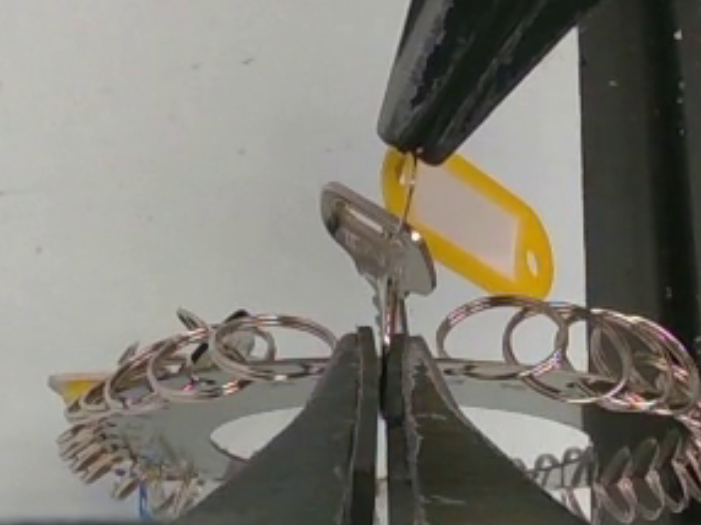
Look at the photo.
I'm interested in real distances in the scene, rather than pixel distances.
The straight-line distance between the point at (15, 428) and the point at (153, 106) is 12.9 centimetres.
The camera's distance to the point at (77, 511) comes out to 31.8 centimetres.
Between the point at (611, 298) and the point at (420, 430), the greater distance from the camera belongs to the point at (611, 298).
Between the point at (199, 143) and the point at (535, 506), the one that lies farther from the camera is the point at (199, 143).
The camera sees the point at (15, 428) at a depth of 32.6 centimetres.
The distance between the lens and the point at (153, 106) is 37.1 centimetres.
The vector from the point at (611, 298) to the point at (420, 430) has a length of 27.1 centimetres.
